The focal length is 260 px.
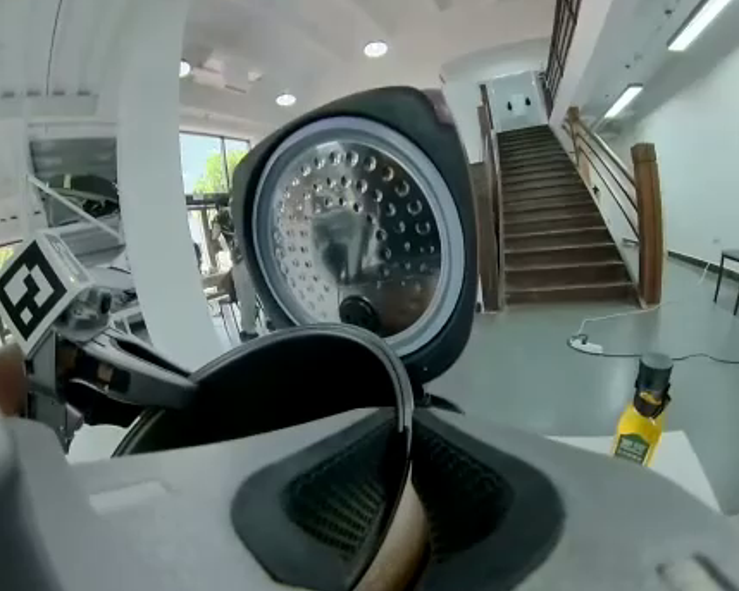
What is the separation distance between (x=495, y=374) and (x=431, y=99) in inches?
58.87

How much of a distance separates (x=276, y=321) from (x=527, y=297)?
7.612 feet

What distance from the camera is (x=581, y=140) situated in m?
2.491

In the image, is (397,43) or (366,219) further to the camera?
(397,43)

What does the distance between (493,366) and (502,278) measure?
3.439 feet

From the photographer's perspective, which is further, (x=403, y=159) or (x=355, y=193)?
(x=355, y=193)

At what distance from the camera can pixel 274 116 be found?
6196 mm

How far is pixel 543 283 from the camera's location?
2.066 m

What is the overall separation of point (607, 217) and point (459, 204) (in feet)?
10.533

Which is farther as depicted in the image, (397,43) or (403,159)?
(397,43)

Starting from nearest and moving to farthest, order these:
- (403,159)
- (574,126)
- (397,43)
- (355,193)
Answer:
(403,159), (355,193), (574,126), (397,43)

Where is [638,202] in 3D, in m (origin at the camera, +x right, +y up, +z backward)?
(2.026, 0.700, -1.290)

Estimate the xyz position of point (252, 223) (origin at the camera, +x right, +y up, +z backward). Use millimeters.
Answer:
(-133, 79, -280)

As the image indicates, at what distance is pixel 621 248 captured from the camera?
1774mm

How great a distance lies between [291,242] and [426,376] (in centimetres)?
19.5

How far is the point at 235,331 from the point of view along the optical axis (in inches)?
126.60

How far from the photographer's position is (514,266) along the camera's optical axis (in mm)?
2338

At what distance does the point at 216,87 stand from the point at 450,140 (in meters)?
7.435

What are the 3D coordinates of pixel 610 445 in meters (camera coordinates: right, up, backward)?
(0.352, -0.236, -0.264)

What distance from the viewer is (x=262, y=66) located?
4610mm

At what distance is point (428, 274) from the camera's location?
0.697 feet

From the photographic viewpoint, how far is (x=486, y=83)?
4.535m

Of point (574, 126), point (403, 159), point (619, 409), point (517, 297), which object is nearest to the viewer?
point (403, 159)
